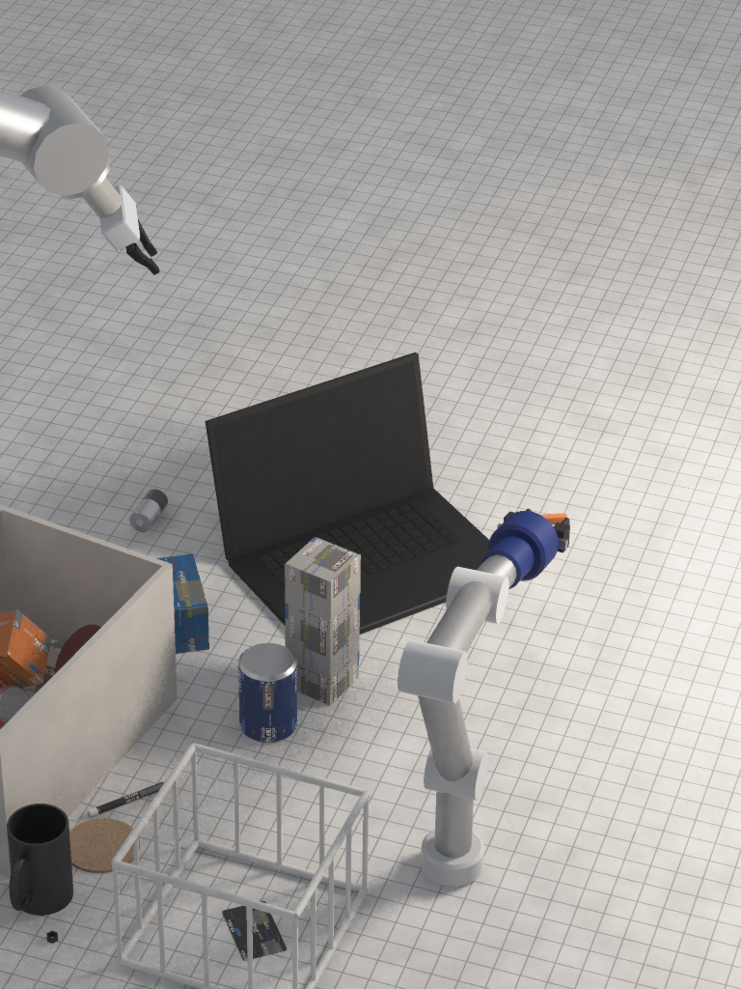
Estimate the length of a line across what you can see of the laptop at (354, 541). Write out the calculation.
Physical size ≈ 35.0 cm
Endpoints: (303, 388), (382, 625)
Size in pixels = √((382 - 303)² + (625 - 388)²) = 250 px
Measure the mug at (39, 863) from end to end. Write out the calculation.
Physical size ≈ 13.1 cm
Endpoints: (37, 803), (42, 914)
Size in pixels = √((42 - 37)² + (914 - 803)²) = 111 px
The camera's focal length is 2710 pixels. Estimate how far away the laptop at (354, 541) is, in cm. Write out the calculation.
Distance = focal length × physical size / size in pixels = 2710 × 35.0 / 250 = 379.4 cm
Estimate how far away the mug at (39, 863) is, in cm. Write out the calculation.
Distance = focal length × physical size / size in pixels = 2710 × 13.1 / 111 = 319.8 cm
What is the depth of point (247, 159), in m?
4.680
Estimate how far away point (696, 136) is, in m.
4.770
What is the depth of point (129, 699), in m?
3.390
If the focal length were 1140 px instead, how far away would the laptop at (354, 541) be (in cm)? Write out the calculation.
Distance = focal length × physical size / size in pixels = 1140 × 35.0 / 250 = 159.6 cm
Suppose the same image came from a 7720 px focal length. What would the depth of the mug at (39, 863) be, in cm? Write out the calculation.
Distance = focal length × physical size / size in pixels = 7720 × 13.1 / 111 = 911.1 cm
